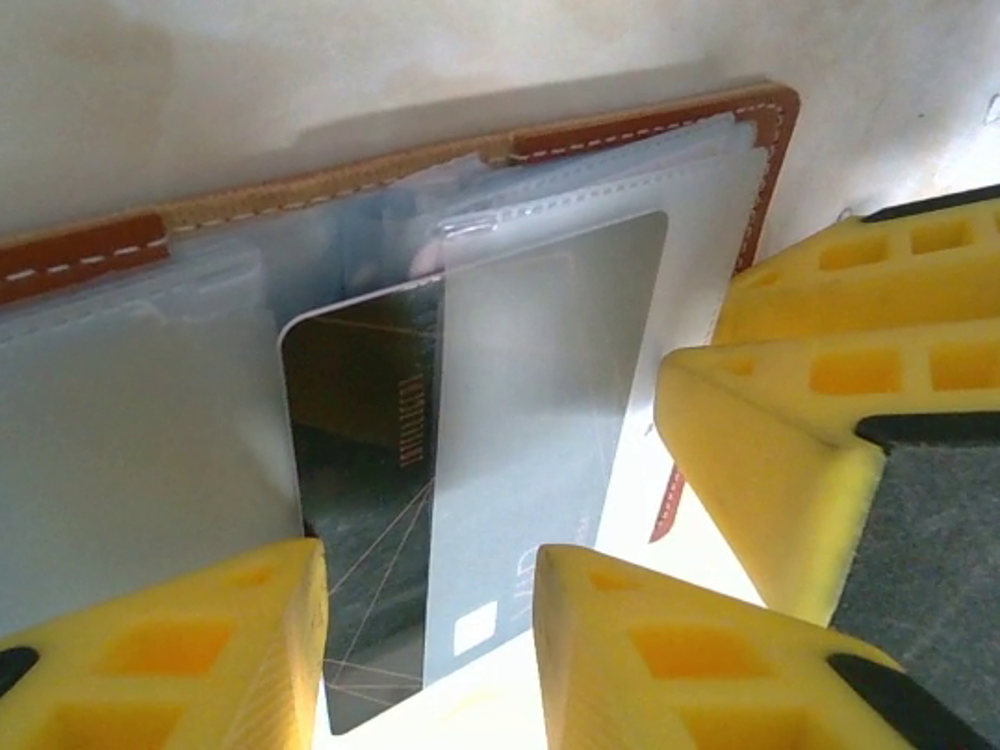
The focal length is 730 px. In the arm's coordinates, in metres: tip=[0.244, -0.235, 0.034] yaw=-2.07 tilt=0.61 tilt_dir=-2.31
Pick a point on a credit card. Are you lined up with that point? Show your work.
Credit card: at (457, 418)
Spot straight below the gripper: (386, 520)
Error right in the picture ≈ 0.012 m
Error up in the picture ≈ 0.013 m
Picture right, in the arm's axes = (cos(yaw), sin(yaw)) = (cos(-2.07), sin(-2.07)) = (-0.479, -0.878)
Picture up, in the arm's axes = (-sin(yaw), cos(yaw)) = (0.878, -0.479)
Move = error right × picture right + error up × picture up = 0.012 × (-0.479, -0.878) + 0.013 × (0.878, -0.479) = (0.006, -0.017) m
Goal = tip + move = (0.244, -0.235) + (0.006, -0.017) = (0.250, -0.252) m
Length of the move = √(0.006² + (-0.017)²) = 0.018 m
Lined up (within 0.02 m)? 0.018 < 0.02, so yes
